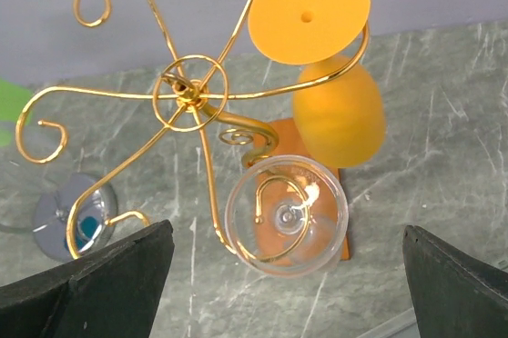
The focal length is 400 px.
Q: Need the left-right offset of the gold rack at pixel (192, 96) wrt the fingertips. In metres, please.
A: 0.068 to the left
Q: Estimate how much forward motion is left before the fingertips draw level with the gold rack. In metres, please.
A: 0.135
